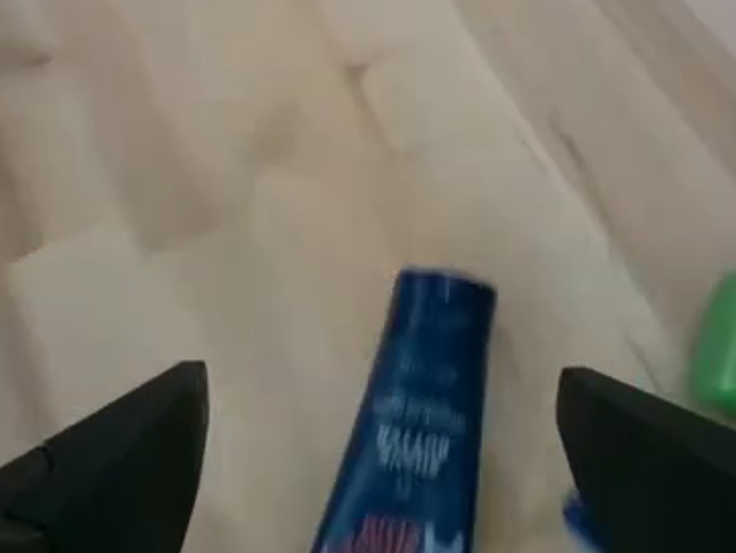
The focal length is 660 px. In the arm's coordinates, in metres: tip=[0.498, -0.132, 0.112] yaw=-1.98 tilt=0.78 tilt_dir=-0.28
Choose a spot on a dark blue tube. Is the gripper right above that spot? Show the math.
Dark blue tube: pixel (405, 454)
Going straight down, the gripper lands at: (396, 457)
Gap right in the image ≈ 0.002 m
Gap up in the image ≈ 0.001 m
Image right, in the arm's axes = (cos(yaw), sin(yaw)) = (cos(-1.98), sin(-1.98)) = (-0.398, -0.917)
Image up, in the arm's axes = (-sin(yaw), cos(yaw)) = (0.917, -0.398)
Move = gap right × image right + gap up × image up = 0.002 × (-0.398, -0.917) + 0.001 × (0.917, -0.398) = (0.000, -0.002) m
Goal = tip + move = (0.498, -0.132) + (0.000, -0.002) = (0.498, -0.134) m
Distance to move = √(0.000² + (-0.002)²) = 0.002 m
Lined up (within 0.02 m)? 0.002 < 0.02, so yes
